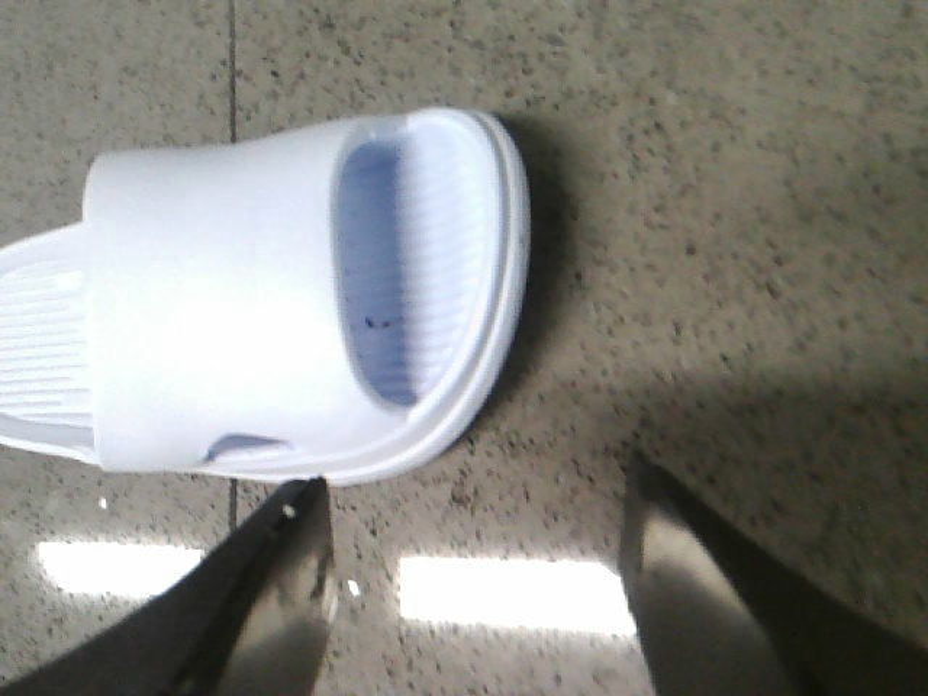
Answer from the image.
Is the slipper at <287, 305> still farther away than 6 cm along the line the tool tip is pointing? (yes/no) Yes
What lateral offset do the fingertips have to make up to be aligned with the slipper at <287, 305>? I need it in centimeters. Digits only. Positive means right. -4.8
